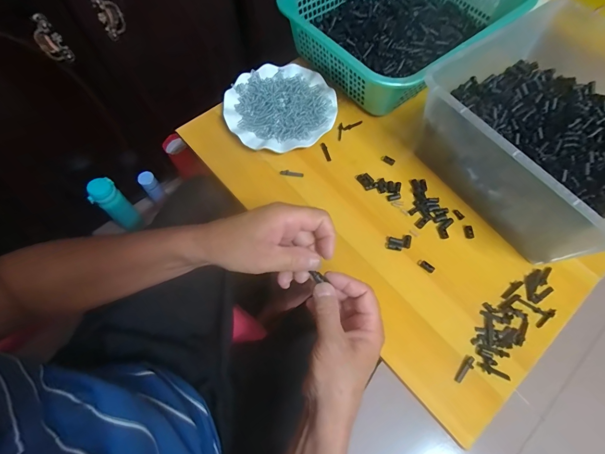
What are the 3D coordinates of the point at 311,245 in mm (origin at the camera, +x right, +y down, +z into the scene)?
(9, 19, 344)

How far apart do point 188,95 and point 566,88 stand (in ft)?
2.708

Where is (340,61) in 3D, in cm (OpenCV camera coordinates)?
(6.2, -26.6, 52.8)

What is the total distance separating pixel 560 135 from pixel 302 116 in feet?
1.281

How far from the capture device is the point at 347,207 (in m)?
0.492

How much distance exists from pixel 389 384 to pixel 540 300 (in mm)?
1426

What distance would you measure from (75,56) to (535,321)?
2.915 ft

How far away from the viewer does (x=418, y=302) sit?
1.428 feet

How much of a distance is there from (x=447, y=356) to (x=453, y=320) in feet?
0.150

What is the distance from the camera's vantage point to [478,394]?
15.19 inches

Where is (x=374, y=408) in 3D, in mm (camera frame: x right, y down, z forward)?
(361, 914, 1656)

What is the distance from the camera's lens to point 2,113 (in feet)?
2.281

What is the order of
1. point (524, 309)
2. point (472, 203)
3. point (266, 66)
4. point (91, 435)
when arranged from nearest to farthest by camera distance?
point (91, 435) < point (524, 309) < point (472, 203) < point (266, 66)

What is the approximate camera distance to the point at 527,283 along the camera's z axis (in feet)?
1.445

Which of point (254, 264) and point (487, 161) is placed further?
point (487, 161)

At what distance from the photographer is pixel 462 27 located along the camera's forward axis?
624 mm

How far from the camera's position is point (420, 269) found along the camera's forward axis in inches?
17.74

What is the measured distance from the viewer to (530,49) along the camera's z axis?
531 mm

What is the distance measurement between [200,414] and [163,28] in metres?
0.736

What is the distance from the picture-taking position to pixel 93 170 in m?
0.904

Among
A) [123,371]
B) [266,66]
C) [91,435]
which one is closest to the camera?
[91,435]

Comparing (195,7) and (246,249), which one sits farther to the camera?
(195,7)

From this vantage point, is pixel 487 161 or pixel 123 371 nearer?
pixel 123 371
